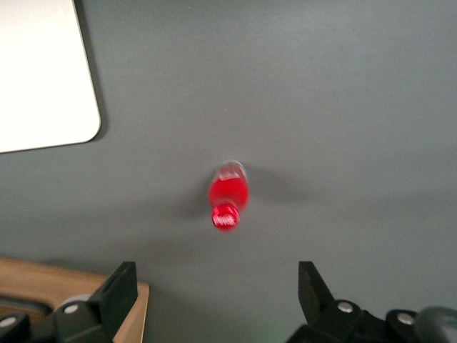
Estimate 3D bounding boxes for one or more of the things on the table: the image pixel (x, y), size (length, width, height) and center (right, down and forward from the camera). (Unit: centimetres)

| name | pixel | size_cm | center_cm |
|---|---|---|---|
| red bottle | [228, 189] | [5.0, 4.4, 15.7] | [0.3, 2.1, 37.1] |

